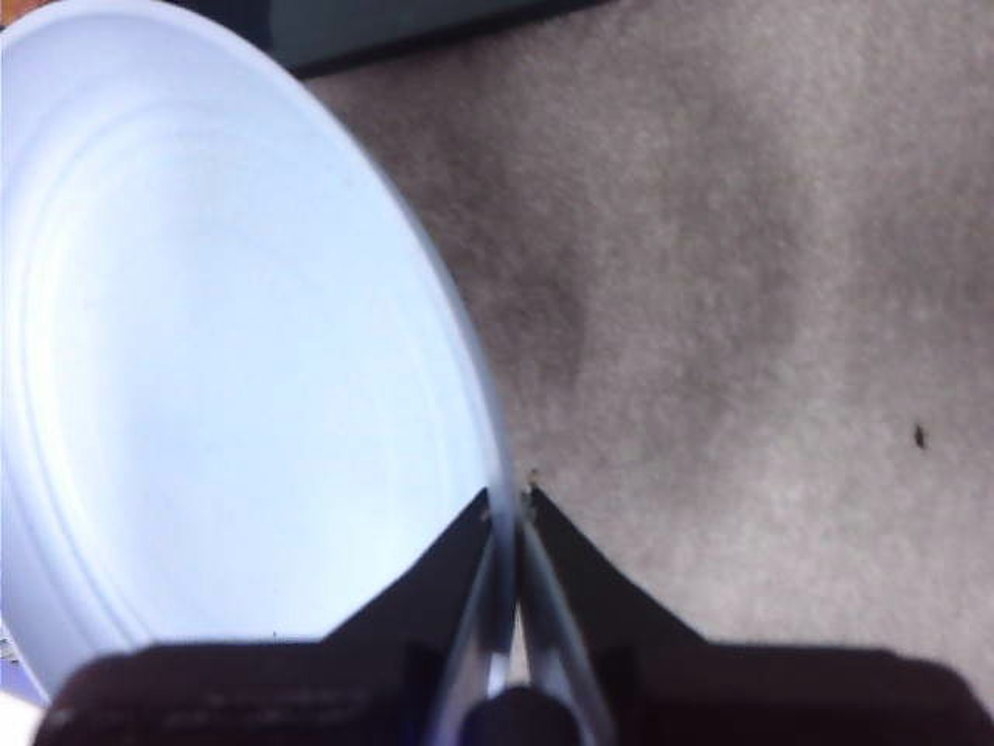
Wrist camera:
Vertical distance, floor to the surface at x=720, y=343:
0.0 centimetres
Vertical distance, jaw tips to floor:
9.6 centimetres
